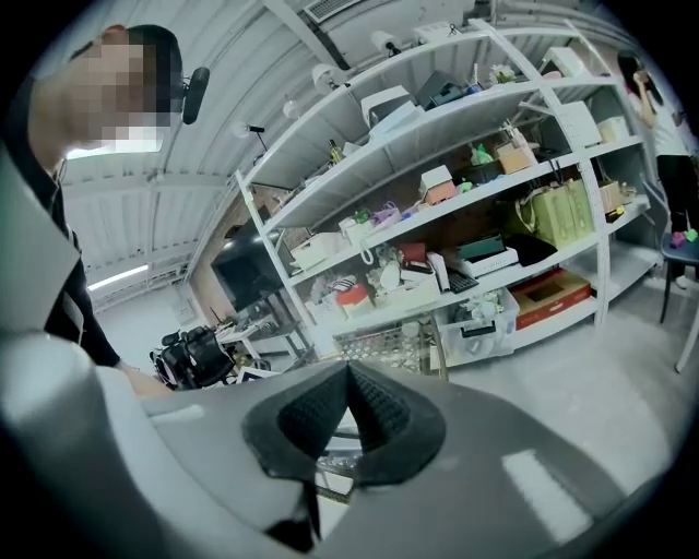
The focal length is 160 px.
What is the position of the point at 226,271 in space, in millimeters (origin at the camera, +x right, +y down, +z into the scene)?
(-1352, -86, 1567)

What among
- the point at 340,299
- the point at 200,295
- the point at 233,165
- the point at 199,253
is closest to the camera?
the point at 340,299

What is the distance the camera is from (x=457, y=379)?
2.512 ft

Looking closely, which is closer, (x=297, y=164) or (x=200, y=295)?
(x=297, y=164)

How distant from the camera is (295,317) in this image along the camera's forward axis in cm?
213.1

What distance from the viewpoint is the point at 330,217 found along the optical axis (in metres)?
1.470

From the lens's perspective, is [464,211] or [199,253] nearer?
[464,211]

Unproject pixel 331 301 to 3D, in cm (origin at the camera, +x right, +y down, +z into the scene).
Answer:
(-11.8, 14.4, 103.1)

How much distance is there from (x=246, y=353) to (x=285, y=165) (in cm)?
318.7

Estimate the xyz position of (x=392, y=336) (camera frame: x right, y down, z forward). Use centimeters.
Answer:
(16.2, 22.1, 60.5)

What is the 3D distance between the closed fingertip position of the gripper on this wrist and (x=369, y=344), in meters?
0.572

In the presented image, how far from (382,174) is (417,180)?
0.295 metres

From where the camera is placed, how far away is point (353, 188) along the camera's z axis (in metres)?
1.083

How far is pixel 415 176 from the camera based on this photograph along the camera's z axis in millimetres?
1107

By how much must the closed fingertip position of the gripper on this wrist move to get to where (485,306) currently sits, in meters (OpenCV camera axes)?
(0.600, 0.066, 0.496)

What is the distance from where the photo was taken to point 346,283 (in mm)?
1089

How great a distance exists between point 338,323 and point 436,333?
706mm

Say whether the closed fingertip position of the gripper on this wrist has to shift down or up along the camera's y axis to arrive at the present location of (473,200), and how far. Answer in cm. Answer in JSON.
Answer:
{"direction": "up", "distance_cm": 38.8}

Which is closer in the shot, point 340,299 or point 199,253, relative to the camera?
point 340,299

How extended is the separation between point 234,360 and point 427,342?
8.434 feet

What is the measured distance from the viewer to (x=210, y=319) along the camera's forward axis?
3442 mm

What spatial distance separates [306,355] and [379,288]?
1.931 ft

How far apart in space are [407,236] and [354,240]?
1.930 feet

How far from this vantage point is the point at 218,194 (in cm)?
188.9

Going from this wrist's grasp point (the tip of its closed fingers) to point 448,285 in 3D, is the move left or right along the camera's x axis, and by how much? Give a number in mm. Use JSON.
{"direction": "right", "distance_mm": 475}

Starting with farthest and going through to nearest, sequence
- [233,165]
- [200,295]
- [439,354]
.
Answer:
1. [200,295]
2. [233,165]
3. [439,354]

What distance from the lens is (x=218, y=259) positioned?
61.11 inches
